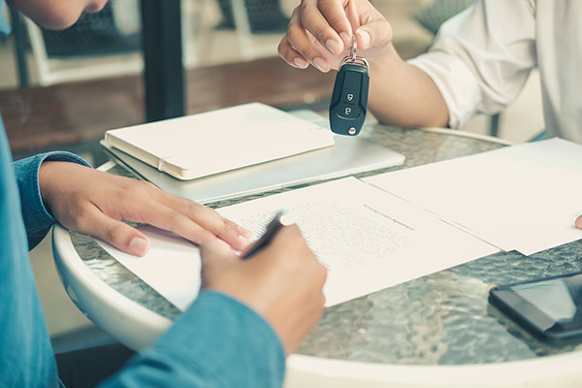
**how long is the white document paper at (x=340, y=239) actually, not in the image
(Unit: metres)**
about 0.314 m

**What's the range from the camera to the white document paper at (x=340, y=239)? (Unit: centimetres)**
about 75.2 cm

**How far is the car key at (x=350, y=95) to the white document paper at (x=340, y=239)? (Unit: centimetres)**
about 20.3 cm

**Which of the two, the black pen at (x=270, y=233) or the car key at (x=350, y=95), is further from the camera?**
the car key

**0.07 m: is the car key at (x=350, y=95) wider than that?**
no

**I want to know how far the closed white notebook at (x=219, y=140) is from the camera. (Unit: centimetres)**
about 93.5 cm

